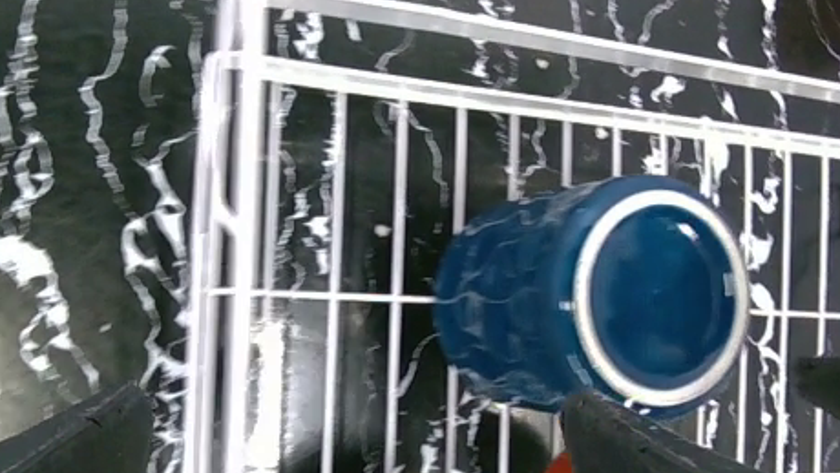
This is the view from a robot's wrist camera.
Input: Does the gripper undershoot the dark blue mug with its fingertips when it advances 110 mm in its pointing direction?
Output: No
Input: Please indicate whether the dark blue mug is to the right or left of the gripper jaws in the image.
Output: right
